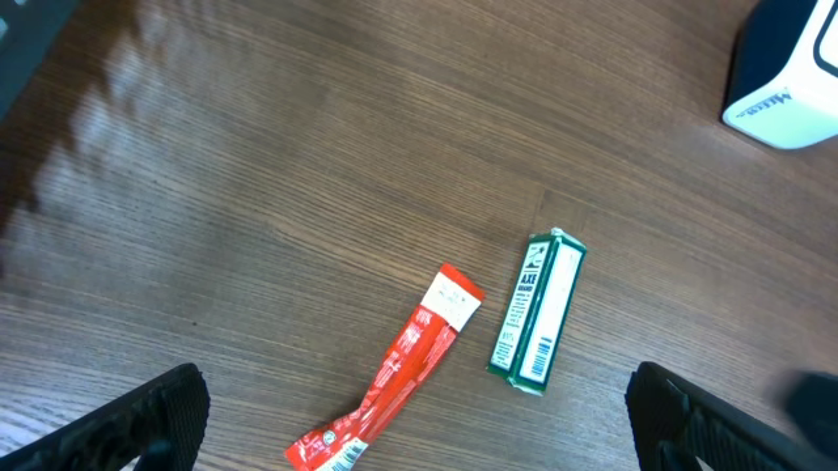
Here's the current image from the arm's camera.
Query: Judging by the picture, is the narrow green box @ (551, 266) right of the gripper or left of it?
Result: Right.
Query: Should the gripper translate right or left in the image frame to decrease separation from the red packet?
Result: Left.
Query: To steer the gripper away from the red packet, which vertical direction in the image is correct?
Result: Up.
